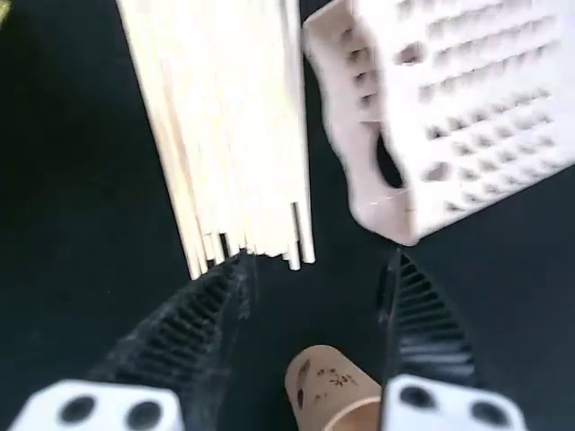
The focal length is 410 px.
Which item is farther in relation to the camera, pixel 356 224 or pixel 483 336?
pixel 483 336

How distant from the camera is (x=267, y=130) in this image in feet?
0.883

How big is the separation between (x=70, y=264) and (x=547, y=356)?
41.5 centimetres

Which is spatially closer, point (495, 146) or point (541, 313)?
point (495, 146)

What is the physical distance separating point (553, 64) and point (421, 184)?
111 millimetres

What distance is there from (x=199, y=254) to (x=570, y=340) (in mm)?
364

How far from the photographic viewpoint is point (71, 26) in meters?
0.230

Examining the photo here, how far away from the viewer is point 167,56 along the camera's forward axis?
24.4 centimetres

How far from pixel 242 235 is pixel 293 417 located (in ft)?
0.501

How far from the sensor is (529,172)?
25.2cm

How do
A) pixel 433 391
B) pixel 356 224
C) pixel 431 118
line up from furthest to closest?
pixel 356 224, pixel 431 118, pixel 433 391

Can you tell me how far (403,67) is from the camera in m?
0.214

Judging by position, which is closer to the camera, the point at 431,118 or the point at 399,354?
the point at 399,354

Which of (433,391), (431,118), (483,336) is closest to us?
(433,391)

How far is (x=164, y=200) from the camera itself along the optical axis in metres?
0.259

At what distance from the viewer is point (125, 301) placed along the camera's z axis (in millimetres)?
264

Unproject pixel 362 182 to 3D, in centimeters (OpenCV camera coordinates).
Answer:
(5.8, -2.0, 29.7)

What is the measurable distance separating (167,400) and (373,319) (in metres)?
0.267

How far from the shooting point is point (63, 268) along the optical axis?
0.819 ft

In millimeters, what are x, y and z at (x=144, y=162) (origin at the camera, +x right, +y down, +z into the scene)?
(-85, -29, 253)

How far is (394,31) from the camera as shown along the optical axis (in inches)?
8.27

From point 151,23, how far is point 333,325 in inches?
9.41

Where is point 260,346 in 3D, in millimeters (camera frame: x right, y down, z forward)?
(-16, 99, 298)
